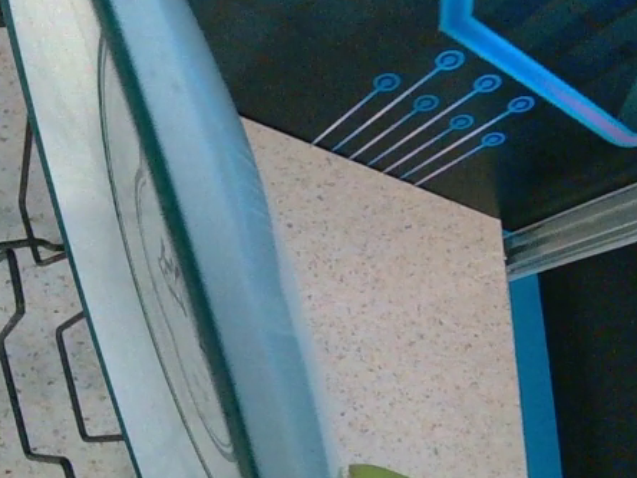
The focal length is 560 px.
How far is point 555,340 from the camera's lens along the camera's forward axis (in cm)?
55.3

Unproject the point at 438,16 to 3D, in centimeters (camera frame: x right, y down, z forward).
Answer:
(6.9, -12.7, 33.2)

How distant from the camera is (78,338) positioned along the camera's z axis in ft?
0.971

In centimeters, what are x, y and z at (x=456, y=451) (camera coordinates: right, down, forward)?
(10.9, 16.8, 42.9)

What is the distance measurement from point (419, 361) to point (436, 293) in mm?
66

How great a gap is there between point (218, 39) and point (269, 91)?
0.176 feet

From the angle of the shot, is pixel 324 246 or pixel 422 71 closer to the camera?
pixel 422 71

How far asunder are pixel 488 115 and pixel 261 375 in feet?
1.317

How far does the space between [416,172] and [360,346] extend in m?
0.165

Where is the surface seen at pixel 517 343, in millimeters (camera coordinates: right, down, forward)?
(198, 104, 548)

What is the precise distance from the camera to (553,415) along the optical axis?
53.2 cm

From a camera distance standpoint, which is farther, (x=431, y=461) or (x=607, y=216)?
(x=607, y=216)

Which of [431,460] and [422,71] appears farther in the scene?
[431,460]

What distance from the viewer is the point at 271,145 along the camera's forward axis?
0.419m

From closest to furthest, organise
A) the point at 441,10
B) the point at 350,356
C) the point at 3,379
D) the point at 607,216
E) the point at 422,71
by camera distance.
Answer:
the point at 3,379, the point at 441,10, the point at 422,71, the point at 350,356, the point at 607,216

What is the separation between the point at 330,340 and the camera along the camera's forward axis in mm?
392

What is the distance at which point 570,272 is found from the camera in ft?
1.836

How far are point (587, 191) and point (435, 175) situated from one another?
0.481 feet

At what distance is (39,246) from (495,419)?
1.235 ft

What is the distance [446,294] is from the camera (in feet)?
1.579

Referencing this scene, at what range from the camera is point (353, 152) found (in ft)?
1.504

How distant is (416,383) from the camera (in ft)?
1.401

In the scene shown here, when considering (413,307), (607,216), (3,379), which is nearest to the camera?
(3,379)
